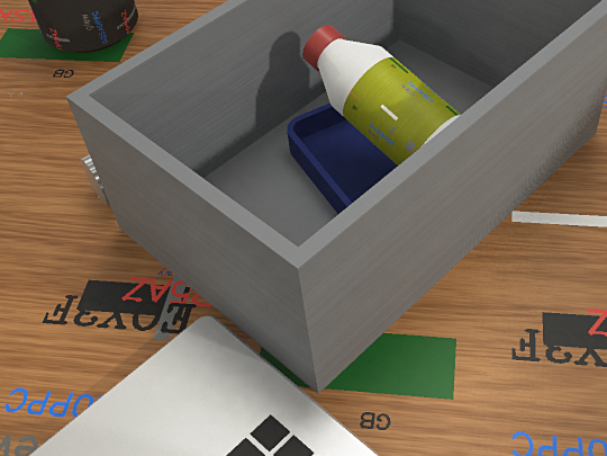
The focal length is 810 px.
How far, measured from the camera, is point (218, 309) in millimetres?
528

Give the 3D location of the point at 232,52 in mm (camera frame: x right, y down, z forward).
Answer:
(-49, -120, 564)

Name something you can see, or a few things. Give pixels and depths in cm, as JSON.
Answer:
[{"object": "bottle", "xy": [378, 94], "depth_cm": 52.6}]

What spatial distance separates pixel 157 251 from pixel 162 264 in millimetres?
13

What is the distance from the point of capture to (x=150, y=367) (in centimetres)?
49.3

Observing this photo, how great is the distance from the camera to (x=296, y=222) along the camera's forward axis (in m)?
0.571

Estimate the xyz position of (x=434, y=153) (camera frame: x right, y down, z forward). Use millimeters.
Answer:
(71, -40, 436)

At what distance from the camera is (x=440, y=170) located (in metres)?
0.449

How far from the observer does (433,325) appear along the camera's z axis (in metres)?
0.506

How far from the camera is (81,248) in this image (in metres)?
0.578

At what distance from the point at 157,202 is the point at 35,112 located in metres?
0.248

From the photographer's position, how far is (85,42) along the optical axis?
2.350 ft

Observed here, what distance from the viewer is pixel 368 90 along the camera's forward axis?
52.9 cm
